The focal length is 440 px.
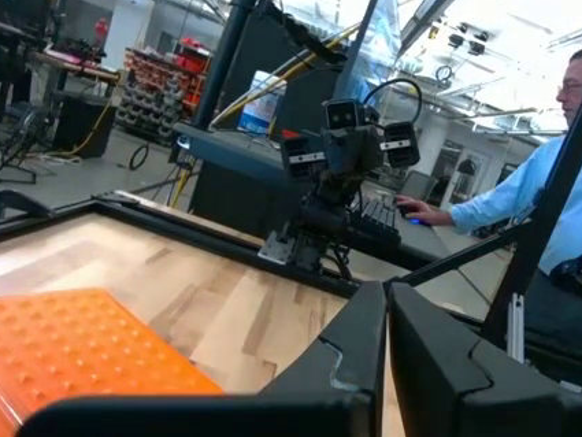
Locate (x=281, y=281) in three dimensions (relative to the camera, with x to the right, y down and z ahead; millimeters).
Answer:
(-14, 104, 741)

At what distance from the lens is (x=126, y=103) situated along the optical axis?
5.211m

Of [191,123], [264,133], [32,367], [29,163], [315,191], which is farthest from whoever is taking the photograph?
[29,163]

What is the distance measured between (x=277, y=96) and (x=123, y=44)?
13.992 ft

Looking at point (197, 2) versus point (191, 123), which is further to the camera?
point (197, 2)

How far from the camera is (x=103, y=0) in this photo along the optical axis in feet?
15.819

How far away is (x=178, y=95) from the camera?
514.9 centimetres

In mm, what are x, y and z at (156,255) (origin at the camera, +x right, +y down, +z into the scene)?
(-195, 55, 684)

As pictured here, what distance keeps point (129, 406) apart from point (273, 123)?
4.938 ft

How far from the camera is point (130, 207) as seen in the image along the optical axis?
84.2 centimetres

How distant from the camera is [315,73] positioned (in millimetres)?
1486

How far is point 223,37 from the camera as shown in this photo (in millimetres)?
1192

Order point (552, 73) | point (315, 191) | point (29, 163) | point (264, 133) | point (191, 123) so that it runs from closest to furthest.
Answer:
point (315, 191)
point (191, 123)
point (264, 133)
point (29, 163)
point (552, 73)

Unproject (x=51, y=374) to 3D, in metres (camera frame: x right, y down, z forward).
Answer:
(-0.149, 0.098, 0.297)

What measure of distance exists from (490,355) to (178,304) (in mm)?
524

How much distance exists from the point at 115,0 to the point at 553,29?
4.617 meters

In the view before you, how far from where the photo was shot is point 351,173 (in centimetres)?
61.7

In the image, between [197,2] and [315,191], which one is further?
[197,2]

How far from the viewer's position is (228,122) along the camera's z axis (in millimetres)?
1454

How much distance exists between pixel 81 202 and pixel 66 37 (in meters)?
4.768

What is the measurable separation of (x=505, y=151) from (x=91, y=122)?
4.150 metres

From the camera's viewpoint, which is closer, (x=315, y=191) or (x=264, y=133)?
(x=315, y=191)

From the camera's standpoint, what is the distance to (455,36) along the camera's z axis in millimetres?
4644
